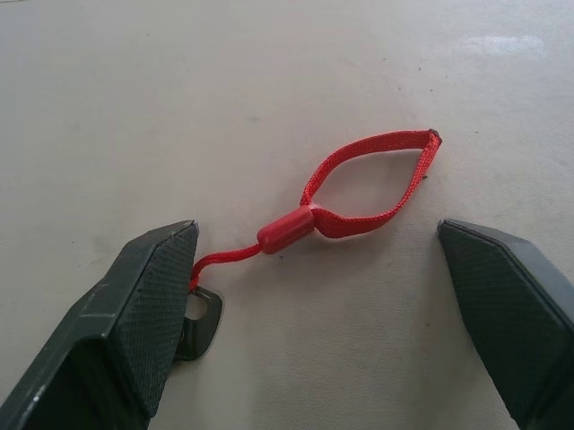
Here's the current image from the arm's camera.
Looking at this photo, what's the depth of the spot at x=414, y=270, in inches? 3.9 in, roughly.
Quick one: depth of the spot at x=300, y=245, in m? Depth: 0.104 m.
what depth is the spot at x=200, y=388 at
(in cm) I'd say 8.8 cm.
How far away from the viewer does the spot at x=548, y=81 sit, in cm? Looks like 13.1 cm.
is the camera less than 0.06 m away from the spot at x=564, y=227 no
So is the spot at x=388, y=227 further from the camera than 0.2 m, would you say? no
